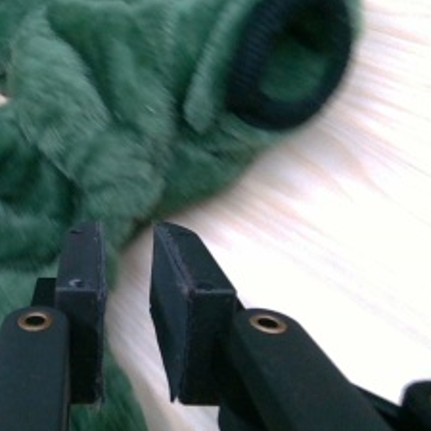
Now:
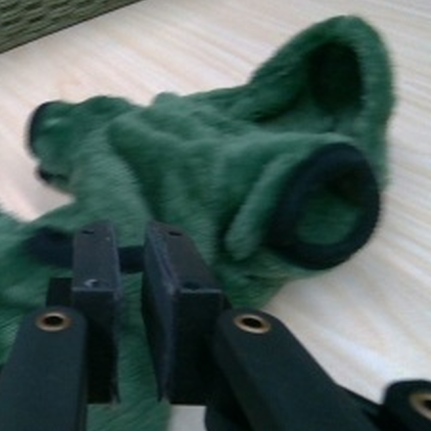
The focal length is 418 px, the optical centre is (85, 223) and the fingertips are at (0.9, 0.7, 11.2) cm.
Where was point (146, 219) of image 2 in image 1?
[95, 100]
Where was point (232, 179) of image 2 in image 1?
[186, 35]
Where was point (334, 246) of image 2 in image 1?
[303, 101]
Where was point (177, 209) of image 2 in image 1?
[128, 81]
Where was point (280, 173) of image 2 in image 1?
[237, 18]
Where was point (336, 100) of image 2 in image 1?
out of view
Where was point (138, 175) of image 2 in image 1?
[84, 56]
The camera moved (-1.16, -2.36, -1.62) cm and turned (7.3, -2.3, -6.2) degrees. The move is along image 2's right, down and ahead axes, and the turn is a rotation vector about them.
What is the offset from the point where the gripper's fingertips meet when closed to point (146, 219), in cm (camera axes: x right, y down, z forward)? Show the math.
In image 1: (95, 100)
Lens distortion: small
Corrected for the turn = (95, 100) rotated by (-7.3, 2.3, 6.2) degrees = (121, 158)
Parallax in y = 158 - 219 = -61 px
Pixels from centre = 158 - 223 = -65 px
Depth = (focal length × move down - pixels from centre × move ahead) / parallax = (418 × (-2.36) - (-65) × (-1.62)) / (-61) = (-986.48 - 105.3) / (-61) = -1091.78 / (-61) = 17.9 cm
Right of the camera = (x - centre x) × depth / focal length = (146 - 85) × 17.9 / 418 = 2.6 cm
Down from the camera = (y - centre y) × depth / focal length = (219 - 223) × 17.9 / 418 = -0.2 cm
Offset = (right, down, depth) - fingertips = (2.6, -0.2, 17.9) - (0.9, 0.7, 11.2) = (1.7, -0.9, 6.7) cm
Between the fingers? no
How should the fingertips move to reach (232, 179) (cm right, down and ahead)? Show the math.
In image 1: (186, 35)
Lens distortion: small
Corrected for the turn = (186, 35) rotated by (-7.3, 2.3, 6.2) degrees = (215, 106)
Parallax in y = 106 - 179 = -73 px
Pixels from centre = 106 - 223 = -117 px
Depth = (focal length × move down - pixels from centre × move ahead) / parallax = (418 × (-2.36) - (-117) × (-1.62)) / (-73) = (-986.48 - 189.54) / (-73) = -1176.02 / (-73) = 16.1 cm
Right of the camera = (x - centre x) × depth / focal length = (232 - 85) × 16.1 / 418 = 5.7 cm
Down from the camera = (y - centre y) × depth / focal length = (179 - 223) × 16.1 / 418 = -1.7 cm
Offset = (right, down, depth) - fingertips = (5.7, -1.7, 16.1) - (0.9, 0.7, 11.2) = (4.8, -2.4, 4.9) cm
Between the fingers? no
